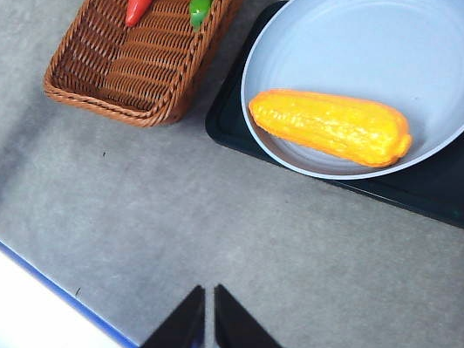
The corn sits 301mm from the camera.
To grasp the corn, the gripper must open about 44mm.
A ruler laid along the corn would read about 132mm.
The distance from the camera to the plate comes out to 348mm.
